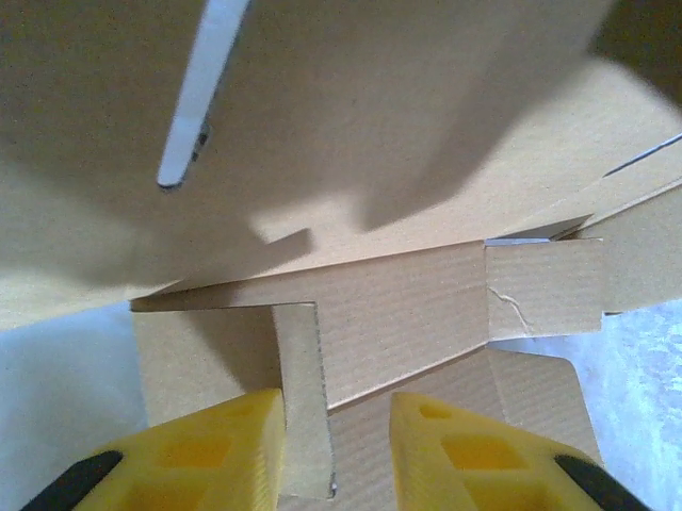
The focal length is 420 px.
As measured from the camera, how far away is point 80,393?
0.106 m

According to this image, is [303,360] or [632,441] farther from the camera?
[632,441]

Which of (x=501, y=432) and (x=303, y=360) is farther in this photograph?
(x=303, y=360)

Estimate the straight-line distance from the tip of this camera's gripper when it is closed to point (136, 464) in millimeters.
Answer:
44

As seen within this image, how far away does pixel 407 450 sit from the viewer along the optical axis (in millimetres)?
77

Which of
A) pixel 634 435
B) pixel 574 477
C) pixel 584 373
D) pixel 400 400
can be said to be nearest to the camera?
pixel 574 477

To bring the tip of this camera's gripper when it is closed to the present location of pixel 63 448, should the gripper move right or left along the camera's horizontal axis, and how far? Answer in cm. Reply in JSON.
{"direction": "left", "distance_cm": 6.7}

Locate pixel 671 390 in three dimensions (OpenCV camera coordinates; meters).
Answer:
(0.294, 0.114, 0.360)

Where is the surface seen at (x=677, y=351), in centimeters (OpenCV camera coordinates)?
(32.7, 8.8, 39.5)

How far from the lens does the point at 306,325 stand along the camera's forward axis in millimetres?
93

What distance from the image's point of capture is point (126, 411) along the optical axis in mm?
111

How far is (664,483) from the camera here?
301mm

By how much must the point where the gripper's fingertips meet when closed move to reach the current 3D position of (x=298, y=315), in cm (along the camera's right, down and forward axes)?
(-0.9, -2.2, 0.0)

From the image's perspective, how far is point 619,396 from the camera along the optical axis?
0.295 metres

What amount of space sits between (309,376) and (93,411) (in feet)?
0.197

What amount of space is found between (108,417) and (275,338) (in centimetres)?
5.3

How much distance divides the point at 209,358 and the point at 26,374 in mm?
44

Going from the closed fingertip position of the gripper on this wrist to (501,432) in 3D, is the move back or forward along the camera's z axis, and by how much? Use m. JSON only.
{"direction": "back", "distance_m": 0.022}

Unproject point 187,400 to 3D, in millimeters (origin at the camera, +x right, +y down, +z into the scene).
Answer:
(-38, 36, 107)

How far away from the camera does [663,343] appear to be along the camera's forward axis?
378 mm

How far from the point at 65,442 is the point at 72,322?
3.0 centimetres

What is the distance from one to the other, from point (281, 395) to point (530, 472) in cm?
5.0

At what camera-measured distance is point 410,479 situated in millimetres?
74

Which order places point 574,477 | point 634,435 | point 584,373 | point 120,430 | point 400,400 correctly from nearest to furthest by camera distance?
point 574,477, point 400,400, point 120,430, point 584,373, point 634,435

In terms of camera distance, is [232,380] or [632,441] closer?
[232,380]

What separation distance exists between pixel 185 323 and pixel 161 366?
0.014m

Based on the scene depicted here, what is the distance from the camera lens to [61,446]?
0.332ft
